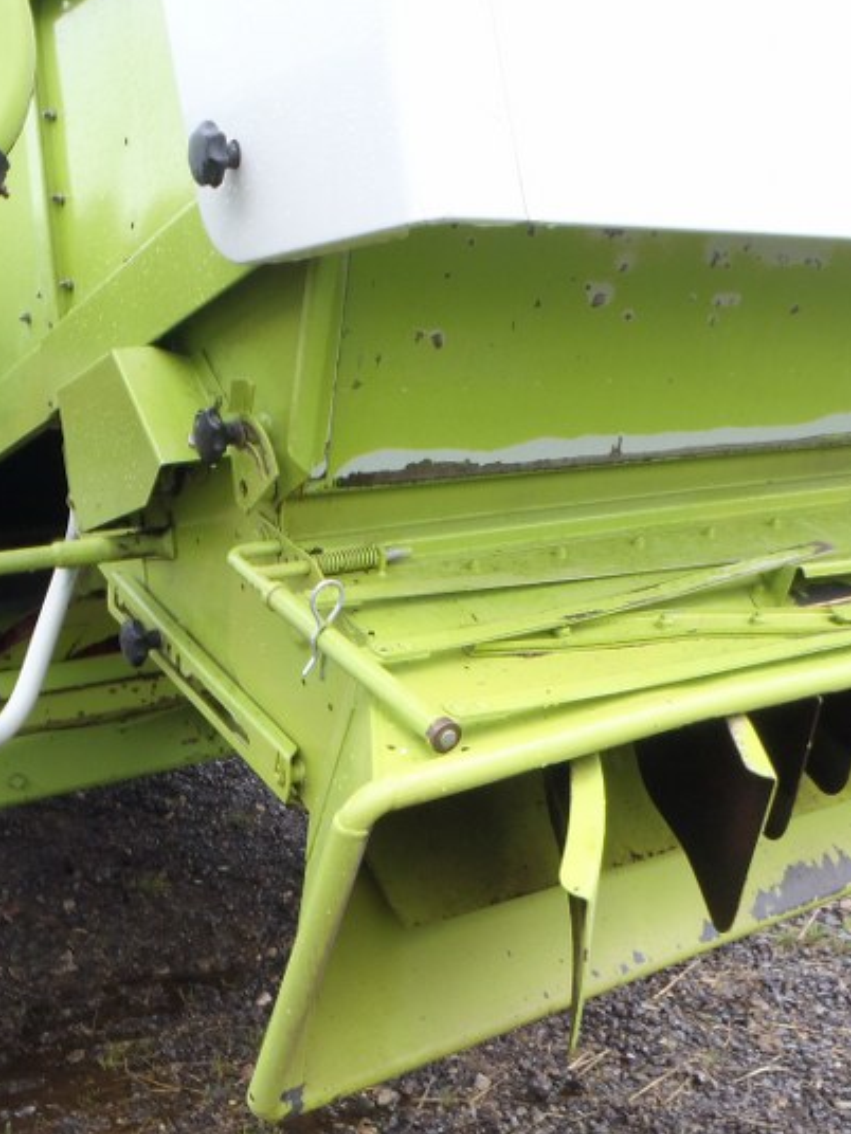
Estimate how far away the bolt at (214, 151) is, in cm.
120.0
